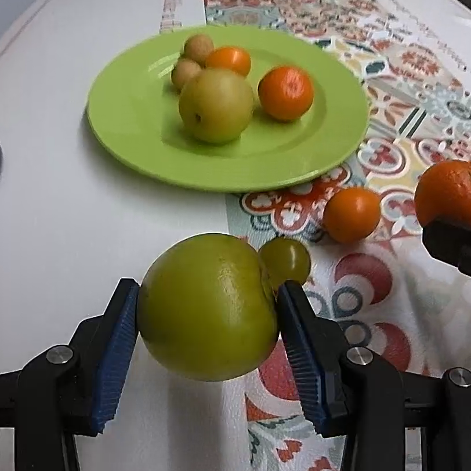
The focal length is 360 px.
### Which side edge, left or right, would the small mandarin seen at (351, 214) leave the frame through if it took the longest horizontal path out?
Left.

### Suppose the image is mirrored top-to-bottom; is the small mandarin seen at (351, 214) then positioned lower in it than the green apple?
Yes.

### If a person has spotted the small mandarin seen at (351, 214), is looking leftward in the picture the right advice for finding the green apple?
Yes.

### In pixel coordinates where y counts downward from the top row, which of the green apple or the small mandarin seen at (351, 214) has the larger y value?
The green apple.

